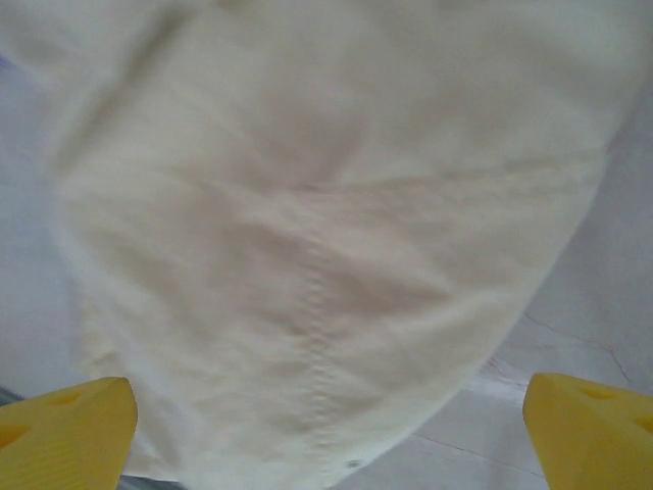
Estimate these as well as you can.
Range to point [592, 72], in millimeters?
Approx. 154 millimeters.
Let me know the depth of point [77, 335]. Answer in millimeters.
Approx. 336 millimeters.
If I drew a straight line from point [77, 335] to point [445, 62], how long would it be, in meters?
Approx. 0.344 meters.
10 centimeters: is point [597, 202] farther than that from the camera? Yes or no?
Yes.
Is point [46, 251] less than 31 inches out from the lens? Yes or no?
Yes.
